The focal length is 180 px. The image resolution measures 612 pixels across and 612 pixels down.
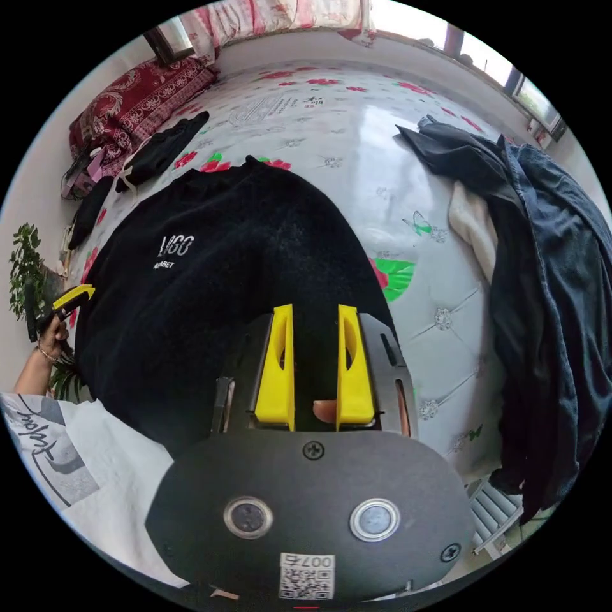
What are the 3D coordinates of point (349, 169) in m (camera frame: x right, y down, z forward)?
(0.079, -0.266, 0.267)

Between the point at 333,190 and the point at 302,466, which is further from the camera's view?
the point at 333,190

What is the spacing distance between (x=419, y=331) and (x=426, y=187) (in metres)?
0.29

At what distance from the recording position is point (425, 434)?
0.652 ft

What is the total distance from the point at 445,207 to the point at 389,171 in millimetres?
130

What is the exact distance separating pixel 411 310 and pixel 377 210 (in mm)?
168

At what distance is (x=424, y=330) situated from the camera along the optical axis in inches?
8.58

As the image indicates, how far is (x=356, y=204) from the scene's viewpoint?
254 millimetres

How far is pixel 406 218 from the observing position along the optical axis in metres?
0.24

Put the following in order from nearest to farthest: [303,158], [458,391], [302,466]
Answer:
[302,466] → [458,391] → [303,158]

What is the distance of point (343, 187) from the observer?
261mm

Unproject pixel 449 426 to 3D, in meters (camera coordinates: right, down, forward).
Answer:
(0.230, 0.184, 0.195)

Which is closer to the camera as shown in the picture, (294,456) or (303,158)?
(294,456)

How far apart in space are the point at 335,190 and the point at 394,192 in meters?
0.11

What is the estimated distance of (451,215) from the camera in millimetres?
227

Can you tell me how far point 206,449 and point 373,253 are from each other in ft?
0.88

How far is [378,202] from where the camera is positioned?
252 mm

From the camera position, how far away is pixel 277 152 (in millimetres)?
287

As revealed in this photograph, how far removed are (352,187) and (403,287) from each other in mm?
191

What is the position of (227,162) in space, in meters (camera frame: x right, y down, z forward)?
(-0.176, -0.331, 0.288)

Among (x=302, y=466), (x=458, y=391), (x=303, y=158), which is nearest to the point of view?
(x=302, y=466)

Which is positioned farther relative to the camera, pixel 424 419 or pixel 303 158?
pixel 303 158

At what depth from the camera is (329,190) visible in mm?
261
